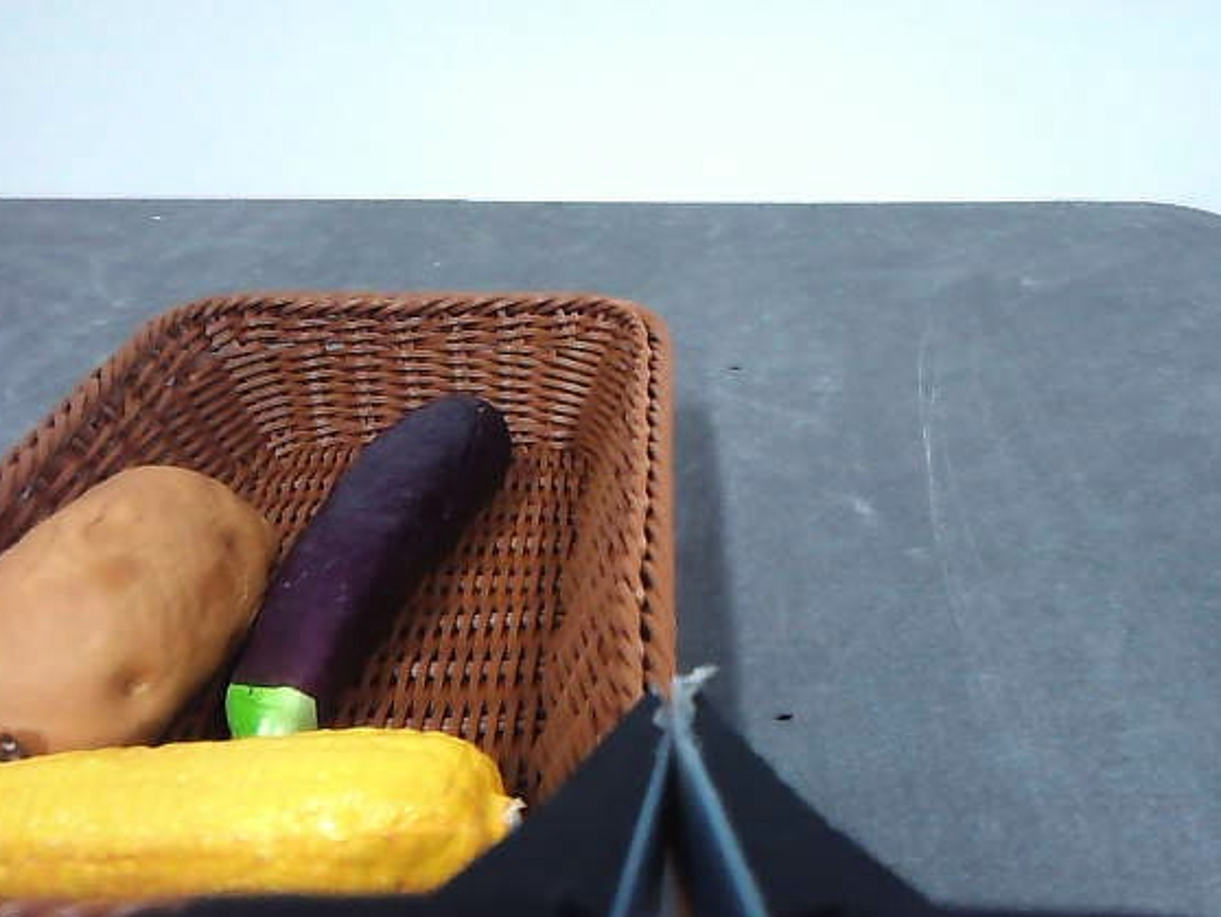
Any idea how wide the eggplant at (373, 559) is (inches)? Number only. 1.5
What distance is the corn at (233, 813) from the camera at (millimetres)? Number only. 200
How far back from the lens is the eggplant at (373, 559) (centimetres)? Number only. 29.2
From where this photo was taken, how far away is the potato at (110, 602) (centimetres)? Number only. 23.0
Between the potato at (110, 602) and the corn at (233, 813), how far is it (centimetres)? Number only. 6.6
